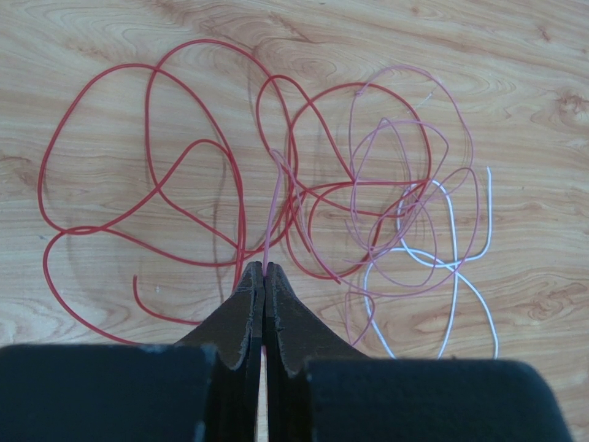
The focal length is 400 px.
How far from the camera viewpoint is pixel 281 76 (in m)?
0.245

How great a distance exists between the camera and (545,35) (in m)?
0.385

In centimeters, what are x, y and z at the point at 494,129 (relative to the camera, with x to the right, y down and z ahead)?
(17.2, -7.9, 35.4)

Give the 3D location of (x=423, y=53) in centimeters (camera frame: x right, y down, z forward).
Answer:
(10.1, -13.3, 32.3)

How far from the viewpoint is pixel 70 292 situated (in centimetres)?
21.3

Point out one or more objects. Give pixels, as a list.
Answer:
- white strand (455, 282)
- pink strand (274, 212)

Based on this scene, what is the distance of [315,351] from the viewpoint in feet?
0.248

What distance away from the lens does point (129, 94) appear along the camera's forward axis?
0.229 meters

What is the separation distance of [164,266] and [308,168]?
11.6cm

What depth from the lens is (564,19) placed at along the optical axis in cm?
39.6

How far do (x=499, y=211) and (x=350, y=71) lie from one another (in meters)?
0.178

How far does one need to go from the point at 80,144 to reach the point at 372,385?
0.763 feet

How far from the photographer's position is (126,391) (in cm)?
3.0

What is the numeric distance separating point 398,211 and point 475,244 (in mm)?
83

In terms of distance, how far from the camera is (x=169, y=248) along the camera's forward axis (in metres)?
0.236

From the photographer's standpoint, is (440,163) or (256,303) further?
(440,163)

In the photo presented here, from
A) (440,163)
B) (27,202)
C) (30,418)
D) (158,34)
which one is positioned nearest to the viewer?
(30,418)

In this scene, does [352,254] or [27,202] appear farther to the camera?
[352,254]
